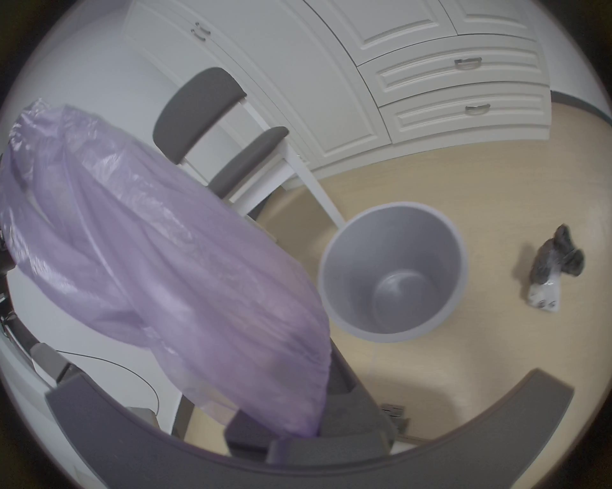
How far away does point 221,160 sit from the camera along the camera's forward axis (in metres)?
0.872

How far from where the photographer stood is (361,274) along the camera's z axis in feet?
1.257

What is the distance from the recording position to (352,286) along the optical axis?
1.182 feet

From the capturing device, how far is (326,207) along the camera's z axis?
15.80 inches

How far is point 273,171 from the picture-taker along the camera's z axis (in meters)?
0.317

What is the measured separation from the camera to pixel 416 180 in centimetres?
55.1

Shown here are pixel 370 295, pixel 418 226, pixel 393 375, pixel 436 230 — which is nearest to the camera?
pixel 436 230

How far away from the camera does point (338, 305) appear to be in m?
0.270

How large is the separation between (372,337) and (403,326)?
0.232 meters

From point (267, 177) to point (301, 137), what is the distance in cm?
61.2

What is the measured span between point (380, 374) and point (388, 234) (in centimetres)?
33.0

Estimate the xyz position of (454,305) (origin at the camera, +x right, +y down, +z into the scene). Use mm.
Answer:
(162, 66, 137)

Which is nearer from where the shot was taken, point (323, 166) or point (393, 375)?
point (393, 375)

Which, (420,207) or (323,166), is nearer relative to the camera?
(420,207)

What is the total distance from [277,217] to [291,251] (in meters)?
0.365

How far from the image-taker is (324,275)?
285 millimetres

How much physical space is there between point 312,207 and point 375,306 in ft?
1.973

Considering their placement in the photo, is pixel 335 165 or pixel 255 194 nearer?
pixel 255 194

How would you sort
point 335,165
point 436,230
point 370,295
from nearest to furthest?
1. point 436,230
2. point 370,295
3. point 335,165

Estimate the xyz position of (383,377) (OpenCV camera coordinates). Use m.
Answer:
(0.181, 0.312, 0.302)

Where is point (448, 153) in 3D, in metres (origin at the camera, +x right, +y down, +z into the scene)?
(0.601, -0.386, 0.505)

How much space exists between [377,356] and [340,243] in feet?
0.978

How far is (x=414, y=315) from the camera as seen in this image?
13.11 inches
